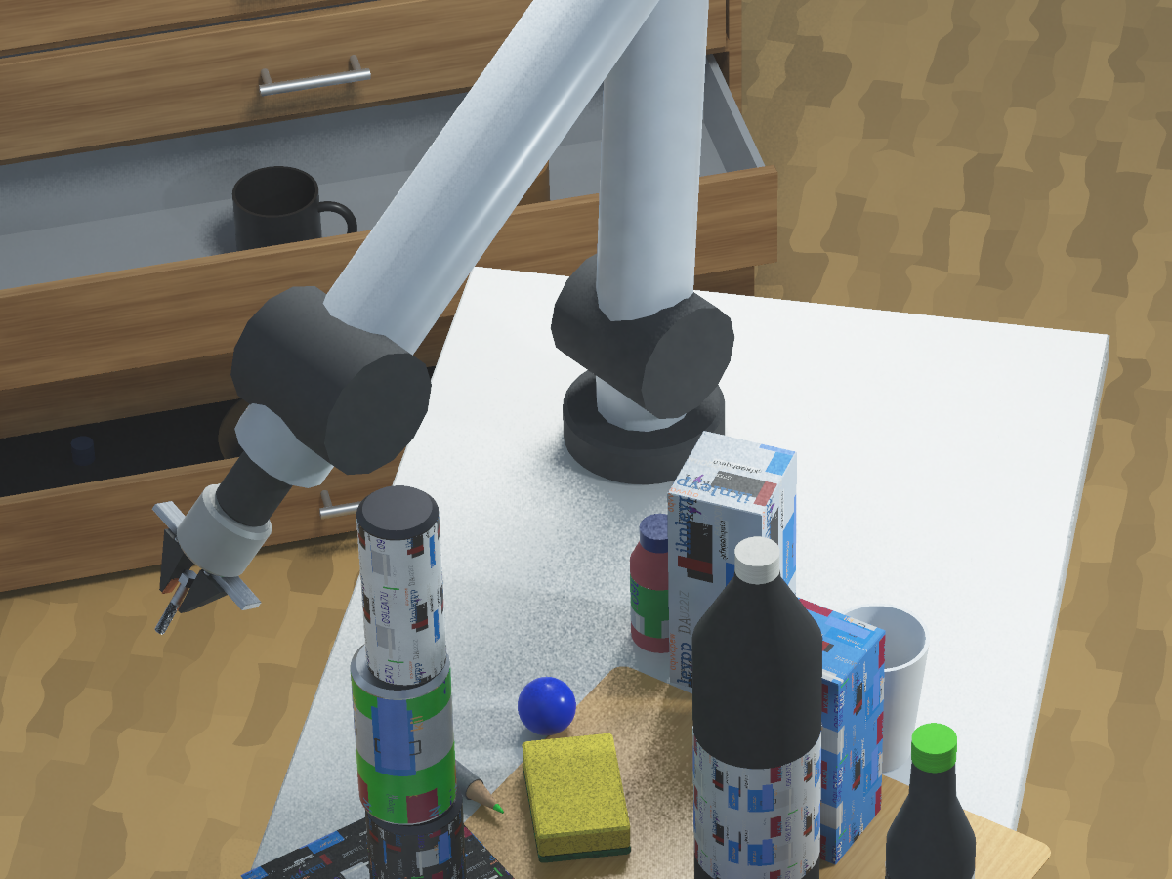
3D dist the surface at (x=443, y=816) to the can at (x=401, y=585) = 0.7 feet.
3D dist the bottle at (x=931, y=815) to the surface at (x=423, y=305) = 1.7 feet.
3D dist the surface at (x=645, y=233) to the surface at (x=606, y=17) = 0.8 feet.
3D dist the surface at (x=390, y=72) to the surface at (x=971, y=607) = 4.2 feet.
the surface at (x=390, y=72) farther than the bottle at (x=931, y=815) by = 5.0 feet.
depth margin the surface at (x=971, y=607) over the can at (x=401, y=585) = 1.7 feet.
